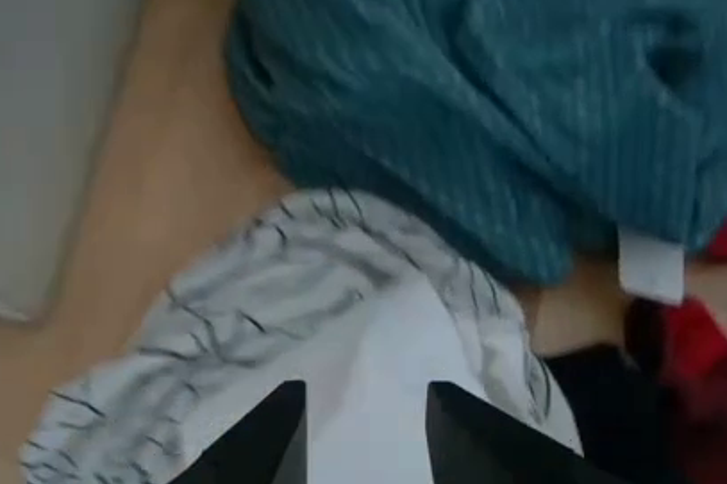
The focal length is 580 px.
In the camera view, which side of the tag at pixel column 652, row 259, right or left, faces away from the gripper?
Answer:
right
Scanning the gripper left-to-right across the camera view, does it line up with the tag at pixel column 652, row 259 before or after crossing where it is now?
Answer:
after
